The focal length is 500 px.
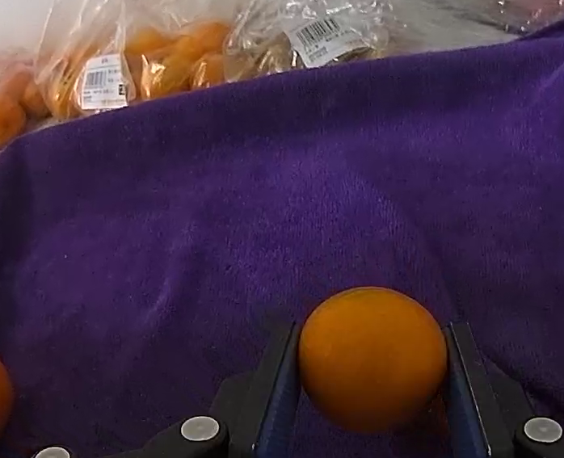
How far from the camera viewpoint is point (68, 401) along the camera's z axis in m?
0.17

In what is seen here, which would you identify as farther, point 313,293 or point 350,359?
point 313,293

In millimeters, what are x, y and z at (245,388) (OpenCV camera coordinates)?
(-8, 31, 94)

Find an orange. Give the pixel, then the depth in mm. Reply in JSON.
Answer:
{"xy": [372, 359], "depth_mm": 97}

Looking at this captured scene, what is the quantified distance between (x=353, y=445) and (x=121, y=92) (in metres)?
0.26

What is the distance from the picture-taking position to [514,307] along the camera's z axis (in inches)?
5.75

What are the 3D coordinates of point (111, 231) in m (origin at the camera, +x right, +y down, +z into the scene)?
(-0.083, 0.002, 0.232)

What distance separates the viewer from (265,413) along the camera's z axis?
84mm

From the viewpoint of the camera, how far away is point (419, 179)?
0.20m

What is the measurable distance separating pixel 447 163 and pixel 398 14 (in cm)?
9.1

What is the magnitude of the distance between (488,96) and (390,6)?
0.235 ft

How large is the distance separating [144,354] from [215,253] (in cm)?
5.1

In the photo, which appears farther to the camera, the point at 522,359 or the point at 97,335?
the point at 97,335

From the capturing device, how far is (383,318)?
10.1cm

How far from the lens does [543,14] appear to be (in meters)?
0.22

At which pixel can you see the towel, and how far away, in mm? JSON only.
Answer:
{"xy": [363, 176], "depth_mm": 209}

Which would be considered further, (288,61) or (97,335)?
(288,61)

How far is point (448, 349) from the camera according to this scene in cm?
10.0

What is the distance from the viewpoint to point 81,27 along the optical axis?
12.52 inches
